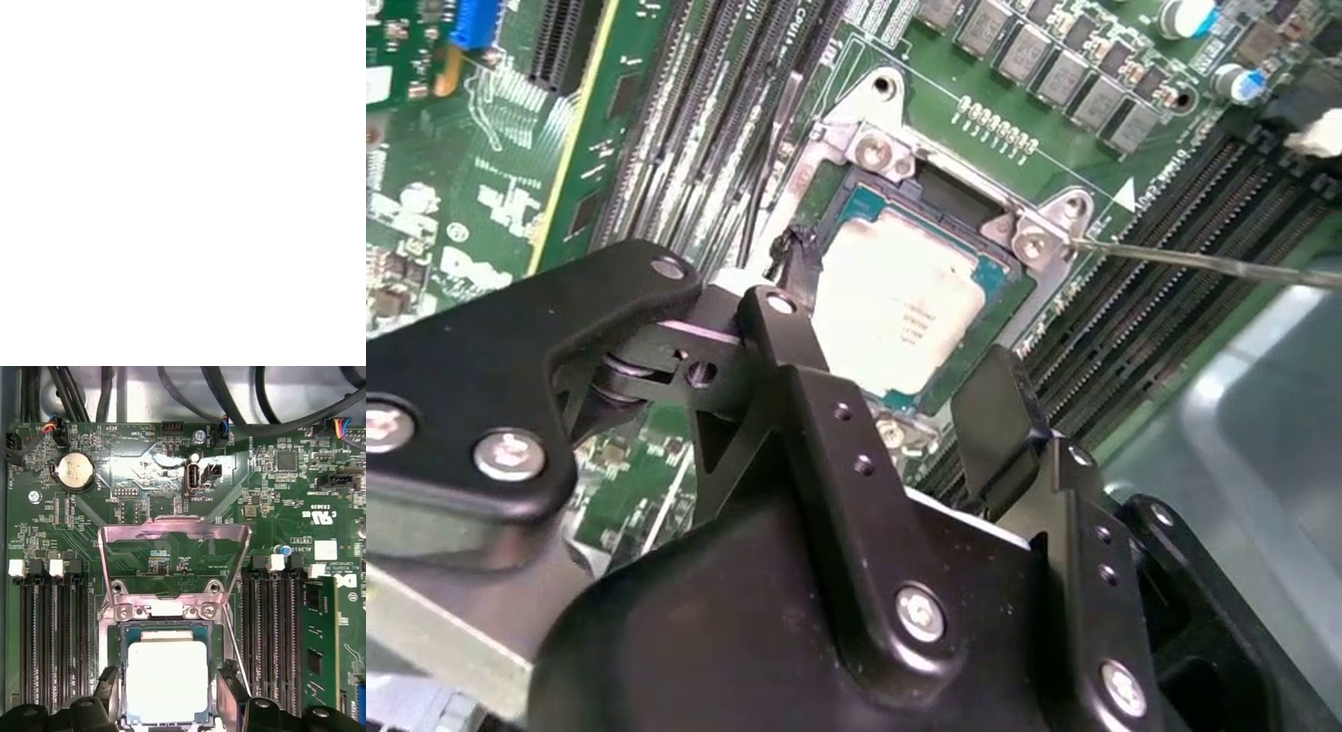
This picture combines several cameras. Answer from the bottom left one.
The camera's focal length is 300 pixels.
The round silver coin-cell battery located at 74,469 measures 1 inch across.
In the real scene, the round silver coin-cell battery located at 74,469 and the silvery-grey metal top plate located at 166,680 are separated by 5 inches, point to point.
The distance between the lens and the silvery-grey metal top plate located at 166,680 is 6 inches.
